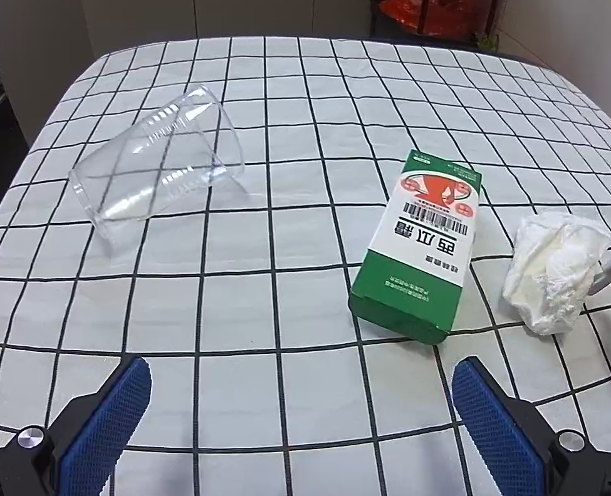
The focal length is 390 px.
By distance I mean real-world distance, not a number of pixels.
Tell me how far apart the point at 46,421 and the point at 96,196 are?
5.15 inches

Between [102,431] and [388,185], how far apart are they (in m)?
0.227

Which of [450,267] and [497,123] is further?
[497,123]

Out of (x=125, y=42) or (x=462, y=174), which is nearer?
(x=462, y=174)

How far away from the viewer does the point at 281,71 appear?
1.190ft

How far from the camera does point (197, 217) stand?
0.230 meters

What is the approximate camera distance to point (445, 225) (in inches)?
7.71

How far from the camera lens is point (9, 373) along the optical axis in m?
0.153

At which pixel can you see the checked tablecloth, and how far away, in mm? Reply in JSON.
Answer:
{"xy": [302, 458], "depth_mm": 145}

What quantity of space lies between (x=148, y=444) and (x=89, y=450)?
0.289 feet

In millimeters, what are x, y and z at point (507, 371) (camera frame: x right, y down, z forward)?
(104, 63, 171)

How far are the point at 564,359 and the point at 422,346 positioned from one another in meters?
0.090

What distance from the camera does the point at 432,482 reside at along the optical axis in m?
0.137

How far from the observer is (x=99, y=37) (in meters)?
0.941

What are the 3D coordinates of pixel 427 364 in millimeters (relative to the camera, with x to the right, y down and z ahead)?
(59, 56, 174)

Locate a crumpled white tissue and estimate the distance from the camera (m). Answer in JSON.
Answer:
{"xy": [556, 270], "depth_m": 0.177}

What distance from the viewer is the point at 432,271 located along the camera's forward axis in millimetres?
177

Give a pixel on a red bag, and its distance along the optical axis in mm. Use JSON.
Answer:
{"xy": [450, 18], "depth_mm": 710}

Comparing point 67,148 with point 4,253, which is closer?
point 4,253

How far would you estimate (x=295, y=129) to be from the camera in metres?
0.294

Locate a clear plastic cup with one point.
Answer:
(158, 164)
